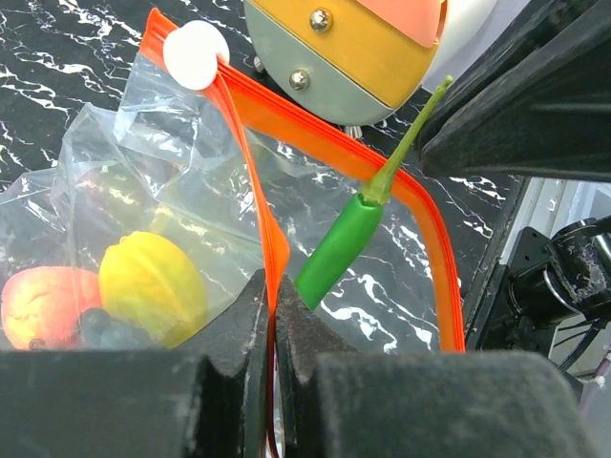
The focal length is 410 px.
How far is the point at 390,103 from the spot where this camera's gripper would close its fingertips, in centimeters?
33.5

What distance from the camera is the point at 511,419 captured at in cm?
3.1

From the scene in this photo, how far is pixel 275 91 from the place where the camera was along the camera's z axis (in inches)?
21.25

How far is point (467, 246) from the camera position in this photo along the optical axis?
1.632 ft

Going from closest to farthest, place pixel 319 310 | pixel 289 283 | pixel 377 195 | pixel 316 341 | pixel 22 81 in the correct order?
pixel 316 341, pixel 289 283, pixel 377 195, pixel 319 310, pixel 22 81

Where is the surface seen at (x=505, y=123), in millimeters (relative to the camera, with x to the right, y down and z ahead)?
(61, -32, 130)

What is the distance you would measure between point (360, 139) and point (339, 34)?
14.9cm

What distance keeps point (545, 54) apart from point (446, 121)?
0.04m

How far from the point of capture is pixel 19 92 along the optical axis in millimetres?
436

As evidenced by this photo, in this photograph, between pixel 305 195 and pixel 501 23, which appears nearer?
pixel 305 195

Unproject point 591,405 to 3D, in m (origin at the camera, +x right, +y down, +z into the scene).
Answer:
(0.293, 0.182, 0.438)

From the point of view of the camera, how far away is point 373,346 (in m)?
0.41

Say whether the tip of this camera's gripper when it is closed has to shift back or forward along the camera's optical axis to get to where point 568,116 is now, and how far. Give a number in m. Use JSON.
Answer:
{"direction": "back", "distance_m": 0.022}

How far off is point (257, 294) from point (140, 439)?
0.291ft

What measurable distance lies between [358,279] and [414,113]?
0.28m

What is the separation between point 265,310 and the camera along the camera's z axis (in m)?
0.12

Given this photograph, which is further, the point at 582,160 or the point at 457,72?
the point at 457,72

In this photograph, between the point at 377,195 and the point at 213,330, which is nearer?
the point at 213,330

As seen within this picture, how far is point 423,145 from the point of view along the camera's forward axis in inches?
6.02

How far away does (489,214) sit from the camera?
0.53 metres

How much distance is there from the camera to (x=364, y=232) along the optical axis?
16.9cm

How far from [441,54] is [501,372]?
42.4cm

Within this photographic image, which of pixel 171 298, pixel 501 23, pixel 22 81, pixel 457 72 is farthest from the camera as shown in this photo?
pixel 457 72

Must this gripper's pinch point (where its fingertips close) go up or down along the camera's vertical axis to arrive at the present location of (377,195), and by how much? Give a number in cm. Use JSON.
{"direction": "up", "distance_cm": 3.3}

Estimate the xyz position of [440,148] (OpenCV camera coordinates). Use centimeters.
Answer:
(4.4, -2.7, 13.9)

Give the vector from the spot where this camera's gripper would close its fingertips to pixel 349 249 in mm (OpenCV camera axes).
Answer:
(30, -12, 26)
